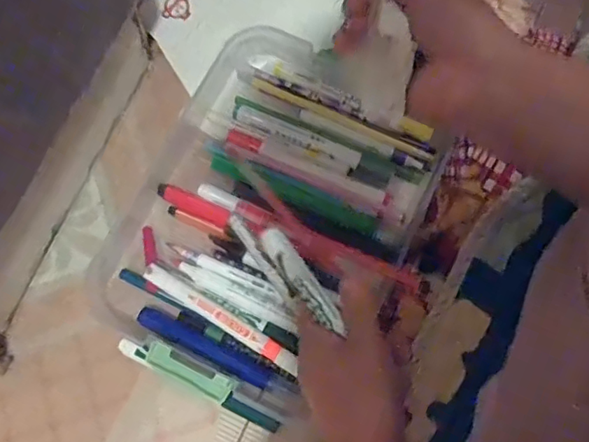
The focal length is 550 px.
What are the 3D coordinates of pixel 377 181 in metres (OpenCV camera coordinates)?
(0.070, -0.033, 0.467)

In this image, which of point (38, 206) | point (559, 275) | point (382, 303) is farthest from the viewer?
point (38, 206)

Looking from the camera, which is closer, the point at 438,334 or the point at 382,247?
the point at 438,334

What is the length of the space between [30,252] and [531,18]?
0.502m

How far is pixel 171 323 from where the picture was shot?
1.449ft

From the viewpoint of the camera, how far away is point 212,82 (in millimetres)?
502

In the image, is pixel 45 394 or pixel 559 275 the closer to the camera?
pixel 559 275

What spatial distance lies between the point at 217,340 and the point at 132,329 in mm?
70

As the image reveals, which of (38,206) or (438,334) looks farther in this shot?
(38,206)

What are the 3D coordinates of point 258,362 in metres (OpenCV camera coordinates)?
(-0.028, 0.110, 0.429)

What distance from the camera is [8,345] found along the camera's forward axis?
1.481ft

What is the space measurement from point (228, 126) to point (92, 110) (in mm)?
124

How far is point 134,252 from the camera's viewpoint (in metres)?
0.466

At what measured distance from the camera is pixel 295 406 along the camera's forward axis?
41.8 centimetres

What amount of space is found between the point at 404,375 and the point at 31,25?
1.399 feet

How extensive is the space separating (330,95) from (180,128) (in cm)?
13.7

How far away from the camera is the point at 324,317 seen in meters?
0.329

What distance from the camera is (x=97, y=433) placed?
43.2cm

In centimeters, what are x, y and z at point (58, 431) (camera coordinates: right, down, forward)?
(-18.5, 16.5, 43.3)

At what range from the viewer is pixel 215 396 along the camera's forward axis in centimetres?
41.0

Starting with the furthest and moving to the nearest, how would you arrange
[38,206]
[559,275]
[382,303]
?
[38,206] > [382,303] > [559,275]

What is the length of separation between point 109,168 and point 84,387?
186mm

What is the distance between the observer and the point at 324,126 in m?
0.484
